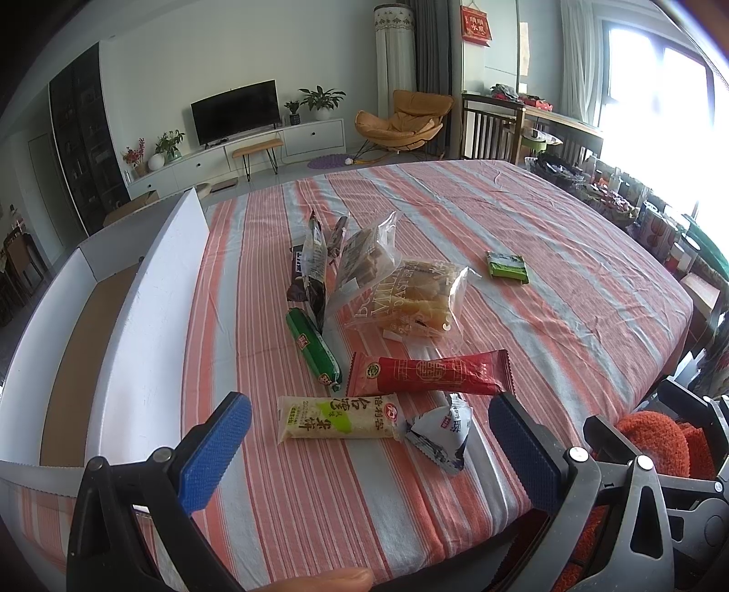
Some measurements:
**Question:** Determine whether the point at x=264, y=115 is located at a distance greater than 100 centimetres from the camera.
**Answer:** Yes.

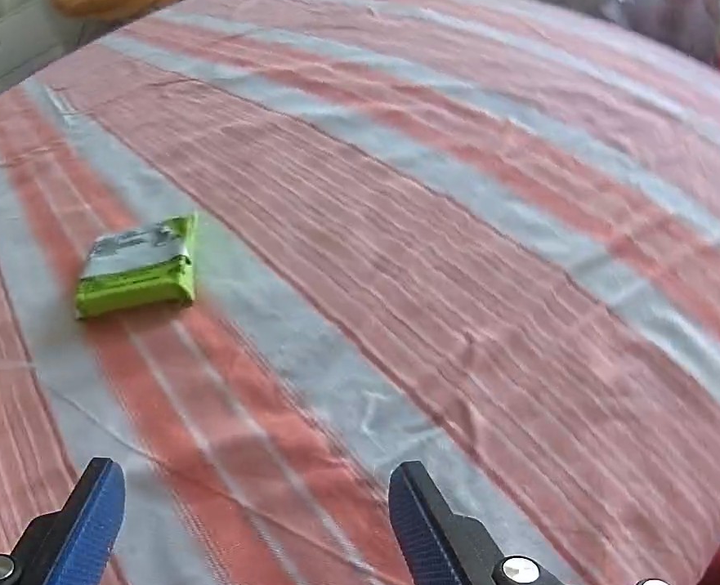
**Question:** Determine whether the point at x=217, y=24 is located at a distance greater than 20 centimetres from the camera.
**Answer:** Yes.

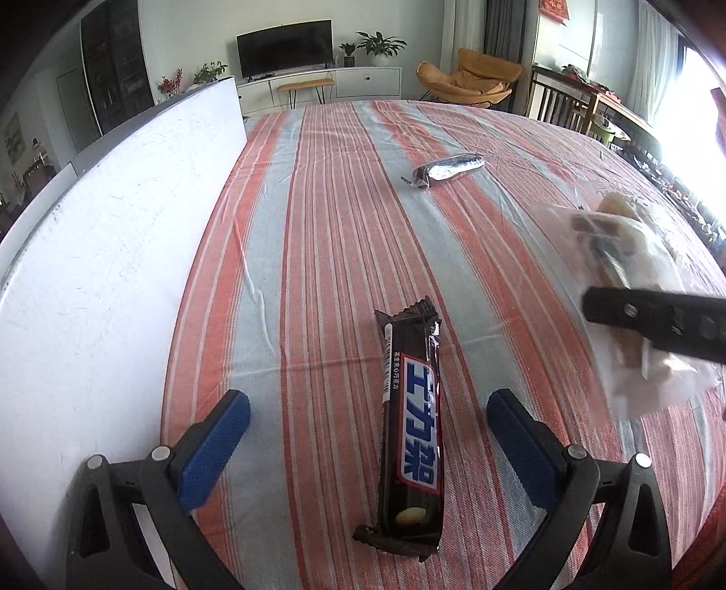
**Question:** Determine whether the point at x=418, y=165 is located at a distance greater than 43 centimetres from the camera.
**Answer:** No.

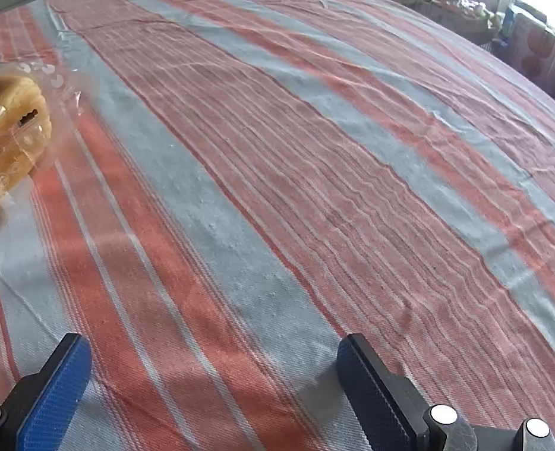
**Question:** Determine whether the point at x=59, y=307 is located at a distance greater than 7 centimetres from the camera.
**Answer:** Yes.

